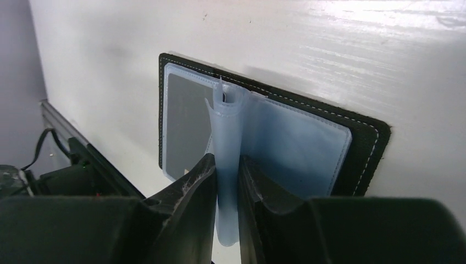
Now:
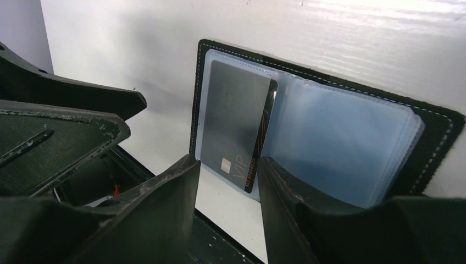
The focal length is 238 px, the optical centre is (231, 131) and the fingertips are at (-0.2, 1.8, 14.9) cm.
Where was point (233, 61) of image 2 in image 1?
[187, 75]
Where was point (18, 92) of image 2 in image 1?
out of view
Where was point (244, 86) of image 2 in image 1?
[197, 98]
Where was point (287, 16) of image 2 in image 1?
[238, 32]
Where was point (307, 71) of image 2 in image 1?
[252, 82]
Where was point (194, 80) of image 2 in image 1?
[158, 93]
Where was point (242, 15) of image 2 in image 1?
[195, 29]
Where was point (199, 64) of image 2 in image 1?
[160, 77]
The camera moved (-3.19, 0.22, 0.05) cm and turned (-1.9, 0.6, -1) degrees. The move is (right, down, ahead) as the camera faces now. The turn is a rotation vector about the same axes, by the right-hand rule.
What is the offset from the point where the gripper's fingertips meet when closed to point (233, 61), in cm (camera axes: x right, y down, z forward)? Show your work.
Match in image 1: (187, 75)
Lens distortion: small
With the camera's turn undone = (187, 75) rotated by (1.9, -0.6, 1) degrees = (185, 66)
Shift in x = 185 - 233 = -48 px
Pixels from centre = 185 - 231 = -46 px
Depth = (focal length × move right - pixels from centre × move ahead) / shift = (238 × (-3.19) - (-46) × 0.05) / (-48) = (-759.22 - (-2.3)) / (-48) = -756.92 / (-48) = 15.8 cm
Right of the camera = (x - centre x) × depth / focal length = (233 - 231) × 15.8 / 238 = 0.1 cm
Down from the camera = (y - centre y) × depth / focal length = (61 - 131) × 15.8 / 238 = -4.6 cm
From the fingertips = (right, down, depth) - fingertips = (0.1, -4.6, 15.8) - (-0.2, 1.8, 14.9) = (0.3, -6.4, 0.9) cm
Would the fingertips close on that exact spot? no
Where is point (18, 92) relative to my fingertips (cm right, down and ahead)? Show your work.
Match in image 1: out of view, so can't triangulate
Depth by eye ≈ 17.2 cm
Right of the camera ≈ -15.6 cm
Down from the camera ≈ -2.8 cm
From the fingertips = (right, down, depth) - fingertips = (-15.6, -2.8, 17.2) - (-0.2, 1.8, 14.9) = (-15.4, -4.6, 2.3) cm
Would the fingertips close on that exact spot? no
